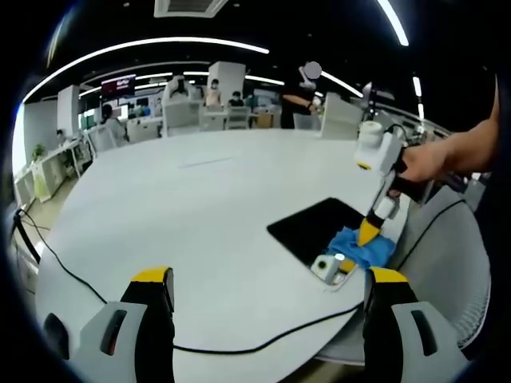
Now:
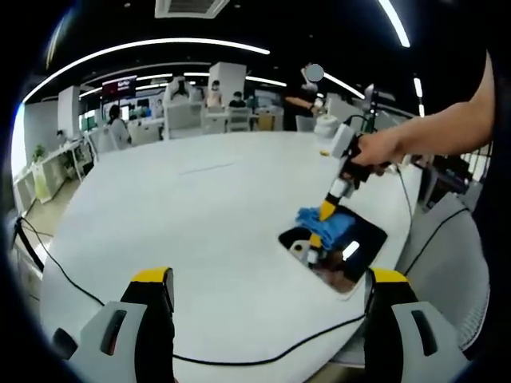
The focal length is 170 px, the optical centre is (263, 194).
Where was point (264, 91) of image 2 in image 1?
[264, 90]
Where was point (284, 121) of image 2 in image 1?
[282, 119]
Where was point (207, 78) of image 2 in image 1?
[206, 77]
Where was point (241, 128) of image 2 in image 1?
[240, 126]
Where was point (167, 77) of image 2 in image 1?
[166, 76]
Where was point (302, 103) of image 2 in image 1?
[300, 101]
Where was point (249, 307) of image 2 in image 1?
[241, 296]
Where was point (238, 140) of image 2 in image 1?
[237, 136]
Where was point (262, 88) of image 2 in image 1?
[262, 87]
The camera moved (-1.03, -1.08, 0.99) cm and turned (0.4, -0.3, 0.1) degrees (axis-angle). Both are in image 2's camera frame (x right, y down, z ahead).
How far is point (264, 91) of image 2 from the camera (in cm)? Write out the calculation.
In image 1: (264, 90)
Lens distortion: too large to triangulate
Estimated depth ≈ 450.4 cm
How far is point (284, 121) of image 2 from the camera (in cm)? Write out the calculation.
In image 1: (282, 119)
Lens distortion: too large to triangulate
Estimated depth ≈ 179.9 cm
